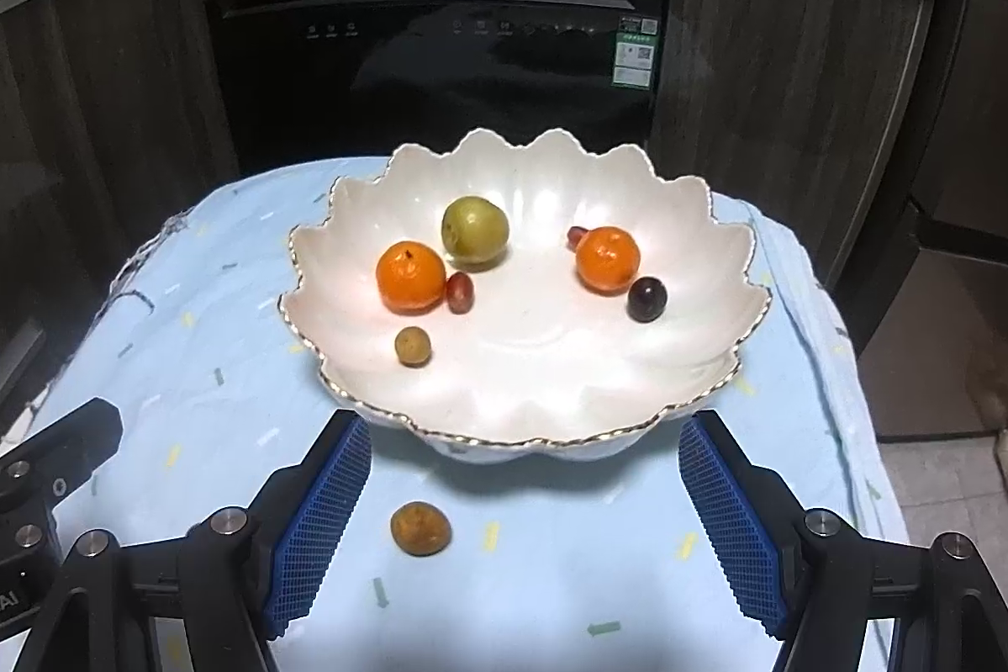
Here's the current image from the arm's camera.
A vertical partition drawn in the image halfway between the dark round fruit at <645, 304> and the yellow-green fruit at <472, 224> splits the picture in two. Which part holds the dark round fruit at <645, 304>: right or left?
right

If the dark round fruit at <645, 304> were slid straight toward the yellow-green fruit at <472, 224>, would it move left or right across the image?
left

